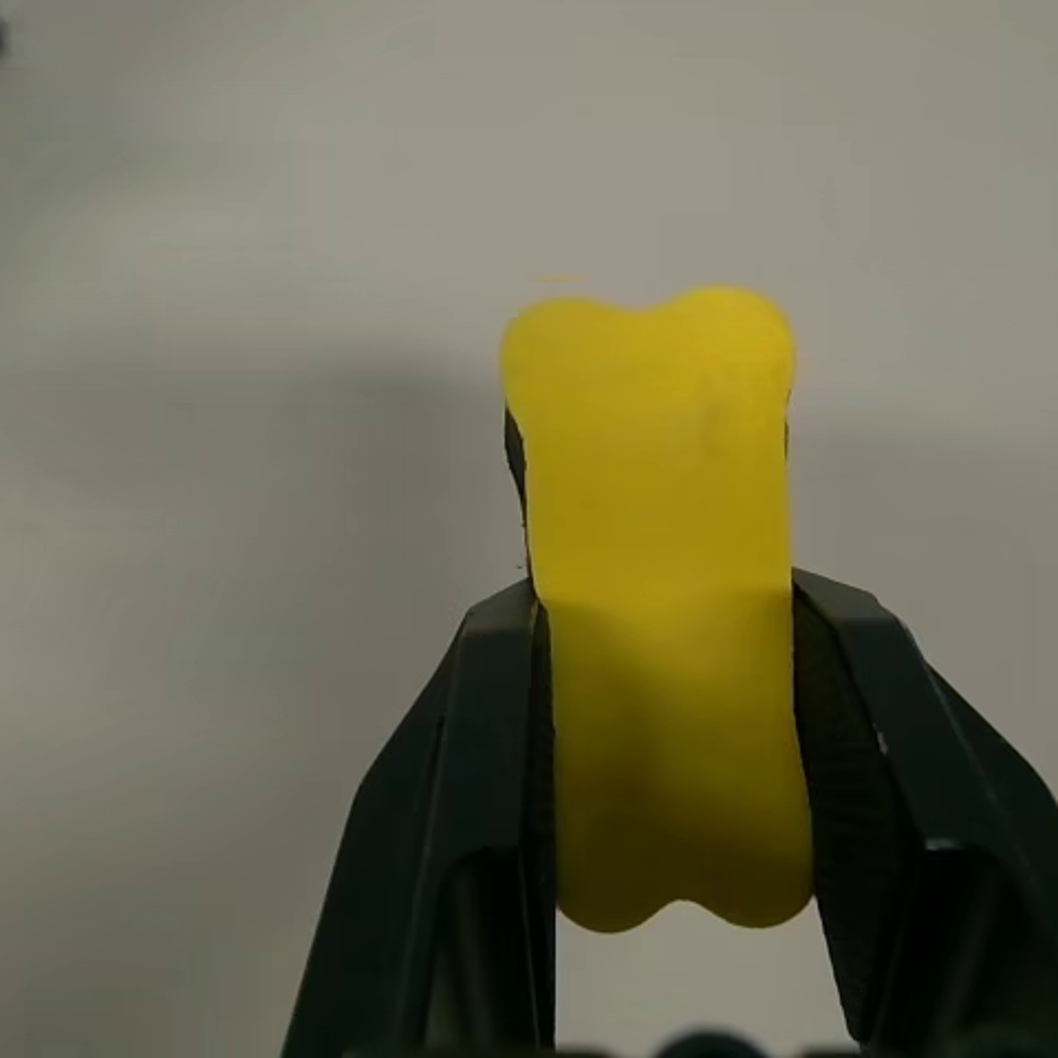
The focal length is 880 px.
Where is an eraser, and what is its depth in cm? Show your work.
Pixel: (660, 596)
Edges: (646, 307), (663, 904)
Apparent size = √((663 − 646)² + (904 − 307)²) = 597 px
Physical size ≈ 6.2 cm
Depth = focal length × physical size / apparent size = 880 × 6.2 / 597 = 9.1 cm
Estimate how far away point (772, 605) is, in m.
0.087
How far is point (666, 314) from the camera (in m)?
0.097
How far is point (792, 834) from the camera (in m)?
0.082
